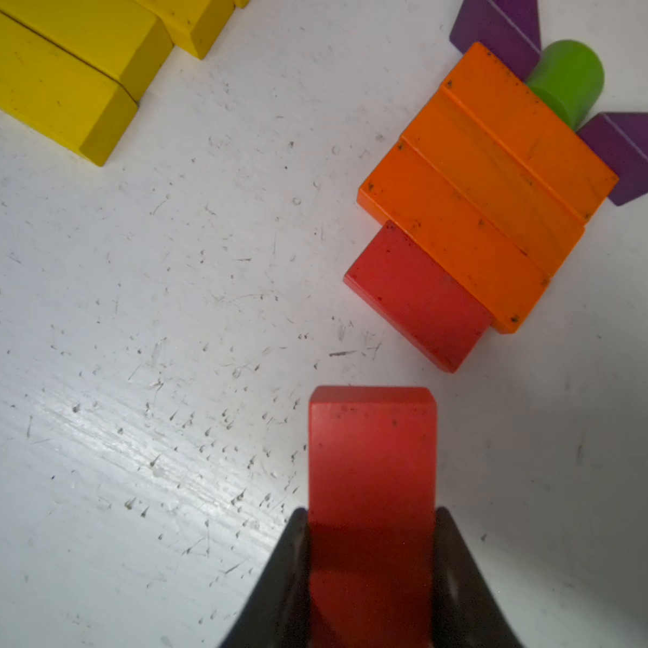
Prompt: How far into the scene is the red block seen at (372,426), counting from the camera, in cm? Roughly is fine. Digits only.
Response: 8

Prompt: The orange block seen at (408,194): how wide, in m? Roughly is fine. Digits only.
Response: 0.03

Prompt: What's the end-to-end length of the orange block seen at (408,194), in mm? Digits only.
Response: 88

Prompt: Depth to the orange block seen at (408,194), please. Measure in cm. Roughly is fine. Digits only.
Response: 16

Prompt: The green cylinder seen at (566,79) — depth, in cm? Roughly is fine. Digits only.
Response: 17

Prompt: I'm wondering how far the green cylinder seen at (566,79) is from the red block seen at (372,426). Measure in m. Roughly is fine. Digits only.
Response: 0.18

